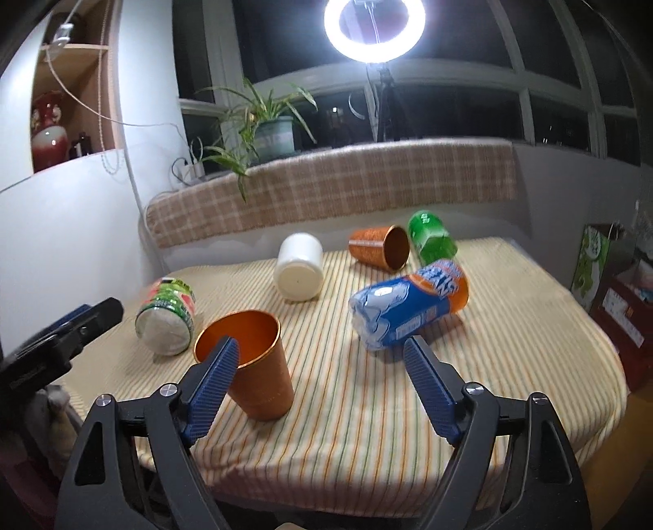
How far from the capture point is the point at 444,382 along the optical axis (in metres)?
0.07

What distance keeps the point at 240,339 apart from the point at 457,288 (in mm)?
222

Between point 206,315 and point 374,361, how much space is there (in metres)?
0.27

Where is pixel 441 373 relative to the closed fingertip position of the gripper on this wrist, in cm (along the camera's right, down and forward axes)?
(4.3, 0.2, -4.9)

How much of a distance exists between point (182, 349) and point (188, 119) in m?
0.96

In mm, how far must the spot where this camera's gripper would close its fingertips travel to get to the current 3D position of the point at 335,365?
128

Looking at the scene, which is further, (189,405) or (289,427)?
(289,427)

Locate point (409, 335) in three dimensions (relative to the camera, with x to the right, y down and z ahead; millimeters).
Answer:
(87, 63, 231)

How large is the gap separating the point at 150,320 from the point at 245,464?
213mm

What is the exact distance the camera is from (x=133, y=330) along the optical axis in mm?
356

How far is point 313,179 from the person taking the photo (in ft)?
1.56

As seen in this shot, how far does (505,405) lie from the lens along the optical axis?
0.06 metres

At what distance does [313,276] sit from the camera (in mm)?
338

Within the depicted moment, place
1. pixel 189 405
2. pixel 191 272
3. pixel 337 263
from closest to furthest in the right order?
pixel 189 405 < pixel 337 263 < pixel 191 272

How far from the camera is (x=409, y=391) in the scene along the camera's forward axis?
0.638 feet

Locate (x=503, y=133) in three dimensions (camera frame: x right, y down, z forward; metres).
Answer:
(0.992, -0.747, 0.938)

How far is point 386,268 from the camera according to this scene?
1.235ft

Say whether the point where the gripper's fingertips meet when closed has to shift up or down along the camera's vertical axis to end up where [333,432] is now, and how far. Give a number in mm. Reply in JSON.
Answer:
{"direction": "down", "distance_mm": 95}

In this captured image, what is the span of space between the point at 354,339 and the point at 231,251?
0.43 meters

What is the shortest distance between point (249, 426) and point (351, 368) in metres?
0.11

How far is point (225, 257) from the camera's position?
1.963 feet

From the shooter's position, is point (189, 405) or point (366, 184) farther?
point (366, 184)

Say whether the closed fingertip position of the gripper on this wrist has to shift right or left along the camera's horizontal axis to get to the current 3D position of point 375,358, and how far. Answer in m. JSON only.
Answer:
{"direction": "right", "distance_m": 0.054}

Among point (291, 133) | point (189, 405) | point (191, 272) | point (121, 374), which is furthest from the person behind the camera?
point (291, 133)

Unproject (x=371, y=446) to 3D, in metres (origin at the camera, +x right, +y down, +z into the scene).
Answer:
(0.038, 0.135, 0.156)

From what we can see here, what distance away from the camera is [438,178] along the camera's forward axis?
0.44 meters

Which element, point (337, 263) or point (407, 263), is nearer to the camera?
point (407, 263)
